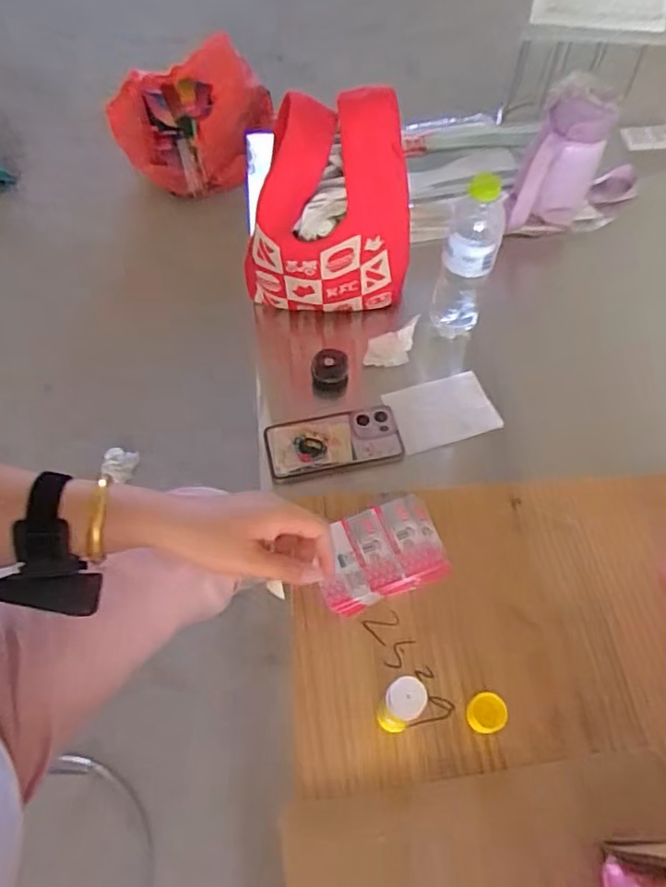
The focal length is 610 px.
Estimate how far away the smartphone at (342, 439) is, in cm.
74.6
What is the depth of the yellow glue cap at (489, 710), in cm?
54.0
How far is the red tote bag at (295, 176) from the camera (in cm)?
77.3
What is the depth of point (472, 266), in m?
0.730
